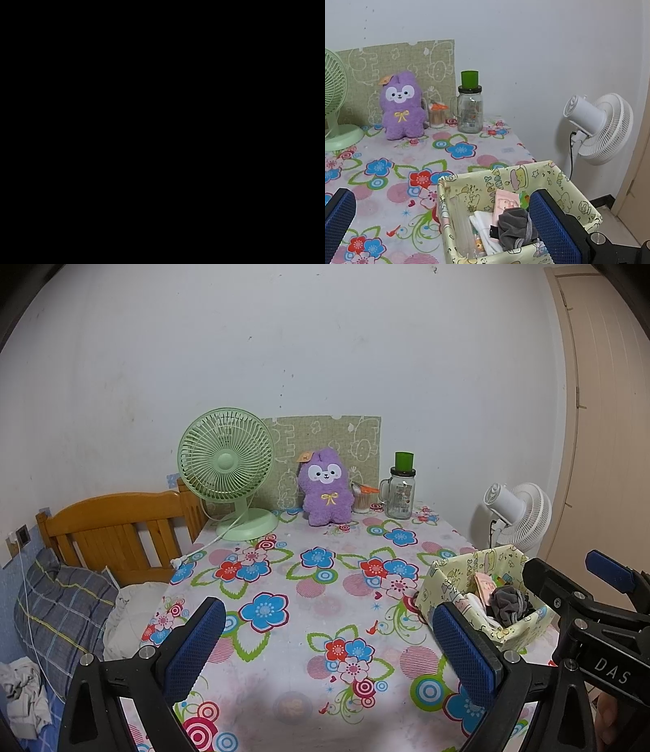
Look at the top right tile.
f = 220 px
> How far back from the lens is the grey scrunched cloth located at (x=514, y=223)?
263 millimeters.
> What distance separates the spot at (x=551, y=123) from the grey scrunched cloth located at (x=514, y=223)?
722 millimeters.
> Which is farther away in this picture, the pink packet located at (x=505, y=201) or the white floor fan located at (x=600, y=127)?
The white floor fan.
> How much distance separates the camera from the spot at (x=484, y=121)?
767 millimeters.
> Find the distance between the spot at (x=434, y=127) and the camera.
715 millimeters.
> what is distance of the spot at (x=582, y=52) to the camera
835 millimeters.
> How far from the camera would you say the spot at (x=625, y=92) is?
980 millimeters.
